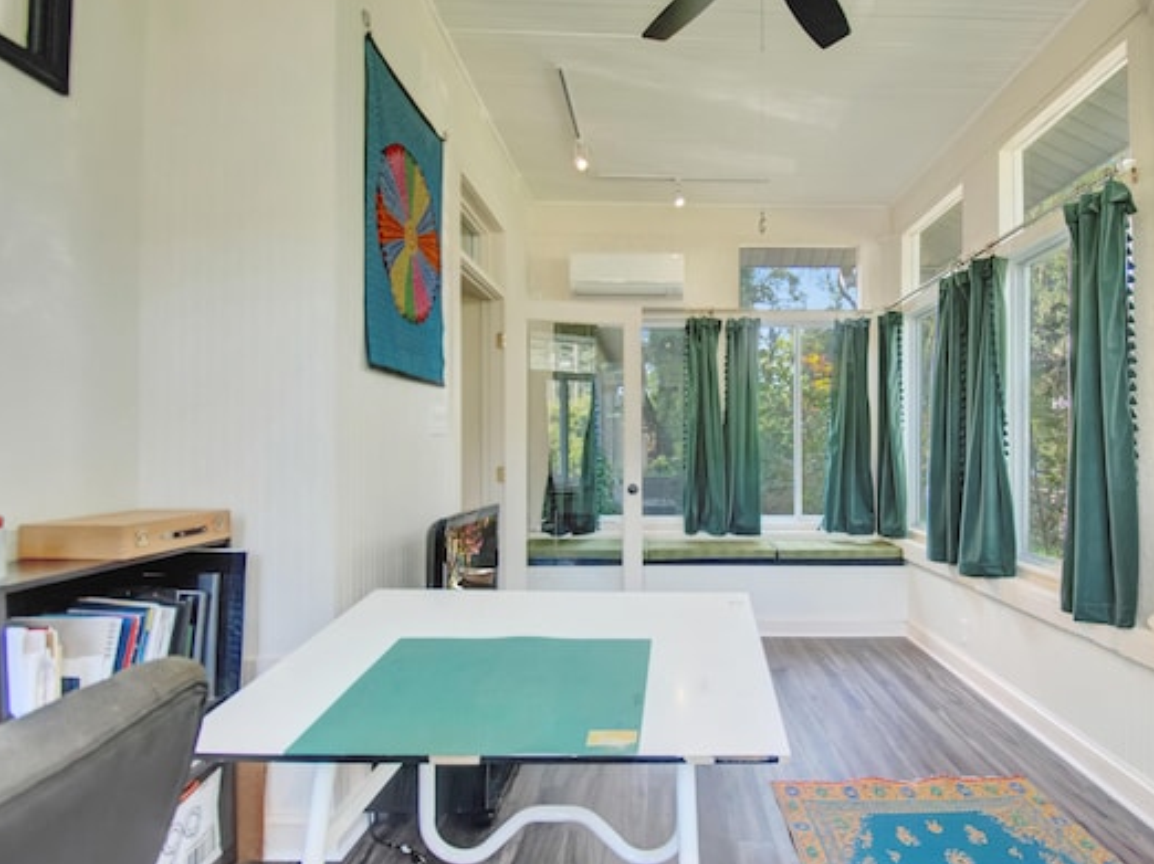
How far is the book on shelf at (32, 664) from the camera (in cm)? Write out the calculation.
Opposite edges: (17, 622), (20, 717)
Actual size ≈ 19.3 cm
Size in pixels = √((20 − 17)² + (717 − 622)²) = 95 px
Focal length ≈ 580 px
Distance from the camera = focal length × actual size ÷ size in pixels = 580 × 19.3 ÷ 95 = 117.8 cm
